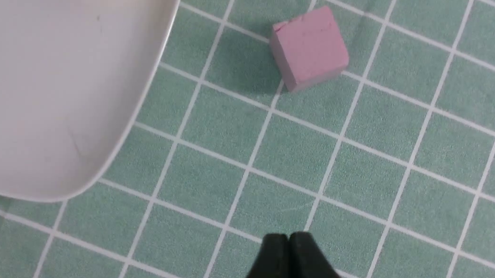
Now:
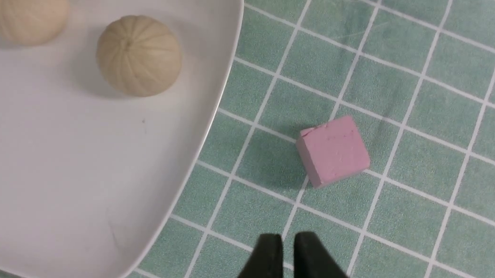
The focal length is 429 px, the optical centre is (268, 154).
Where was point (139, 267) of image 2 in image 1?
[106, 177]
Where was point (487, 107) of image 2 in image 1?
[475, 0]
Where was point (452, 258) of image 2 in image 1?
[431, 162]
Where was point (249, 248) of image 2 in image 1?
[222, 156]
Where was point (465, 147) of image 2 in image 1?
[450, 44]
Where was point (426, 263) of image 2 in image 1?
[404, 168]
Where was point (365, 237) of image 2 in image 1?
[343, 143]
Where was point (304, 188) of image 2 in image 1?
[279, 93]
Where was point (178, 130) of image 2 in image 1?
[138, 29]
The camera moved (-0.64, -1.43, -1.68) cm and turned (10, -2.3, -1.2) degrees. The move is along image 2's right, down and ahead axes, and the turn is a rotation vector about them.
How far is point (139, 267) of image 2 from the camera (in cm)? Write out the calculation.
In image 1: (106, 177)
Lens distortion: small
With the camera's turn undone = (106, 177) rotated by (-10, 2.3, 1.2) degrees = (121, 249)
Parallax in x = 121 - 139 = -18 px
Pixels from centre = 121 - 268 = -147 px
Depth = (focal length × move right - pixels from centre × move ahead) / parallax = (429 × (-0.64) - (-147) × (-1.68)) / (-18) = (-274.56 - 246.96) / (-18) = -521.52 / (-18) = 29.0 cm
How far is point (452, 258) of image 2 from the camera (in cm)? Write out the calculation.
In image 1: (431, 162)
Lens distortion: small
With the camera's turn undone = (431, 162) rotated by (-10, 2.3, 1.2) degrees = (453, 242)
Parallax in y = 242 - 258 = -16 px
Pixels from centre = 242 - 154 = 88 px
Depth = (focal length × move down - pixels from centre × move ahead) / parallax = (429 × (-1.43) - 88 × (-1.68)) / (-16) = (-613.47 - (-147.84)) / (-16) = -465.63 / (-16) = 29.1 cm
